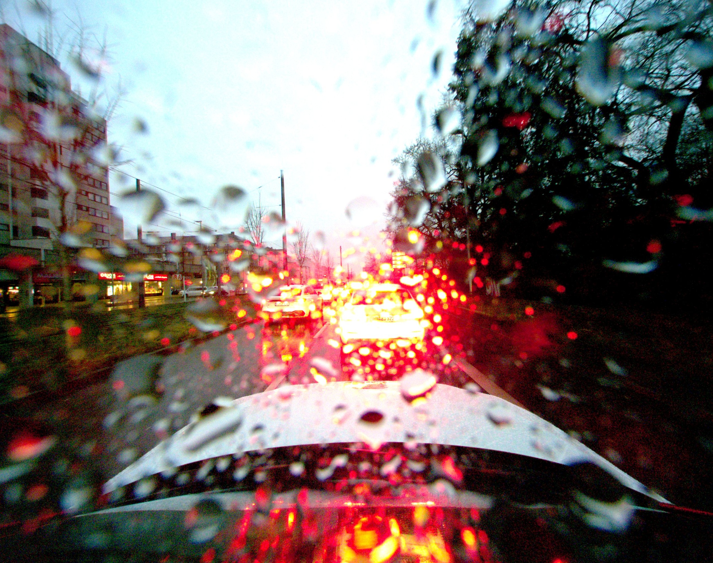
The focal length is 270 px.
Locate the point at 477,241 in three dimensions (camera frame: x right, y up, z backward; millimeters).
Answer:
(6532, 2134, -15067)

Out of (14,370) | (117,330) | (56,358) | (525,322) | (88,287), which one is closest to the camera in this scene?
(14,370)

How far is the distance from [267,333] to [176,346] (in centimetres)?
358

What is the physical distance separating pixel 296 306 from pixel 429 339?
5974 mm

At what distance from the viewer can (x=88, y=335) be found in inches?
310

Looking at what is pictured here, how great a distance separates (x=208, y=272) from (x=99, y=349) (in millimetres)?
65241

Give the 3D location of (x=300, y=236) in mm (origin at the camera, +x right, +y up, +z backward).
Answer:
(-5828, 4067, -25460)

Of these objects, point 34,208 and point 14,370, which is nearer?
point 14,370

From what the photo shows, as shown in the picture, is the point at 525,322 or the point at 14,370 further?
the point at 525,322

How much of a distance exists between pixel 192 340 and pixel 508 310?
9226 millimetres

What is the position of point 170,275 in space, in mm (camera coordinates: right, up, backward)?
(-37573, 899, -52595)

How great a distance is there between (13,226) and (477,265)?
200ft

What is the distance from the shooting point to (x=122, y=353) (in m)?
5.43

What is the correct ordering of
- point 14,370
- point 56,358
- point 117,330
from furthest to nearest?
point 117,330 > point 56,358 > point 14,370

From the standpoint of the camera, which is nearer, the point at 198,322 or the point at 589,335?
the point at 589,335

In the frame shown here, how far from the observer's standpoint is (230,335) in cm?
800

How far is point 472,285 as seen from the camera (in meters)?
13.2

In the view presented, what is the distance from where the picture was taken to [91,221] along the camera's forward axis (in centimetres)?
4890

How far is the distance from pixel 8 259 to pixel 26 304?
5.87 m

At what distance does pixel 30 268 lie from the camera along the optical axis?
3038cm

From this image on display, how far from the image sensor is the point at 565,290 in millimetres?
7779

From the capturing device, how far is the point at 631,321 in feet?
15.0

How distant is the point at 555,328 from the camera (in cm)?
641
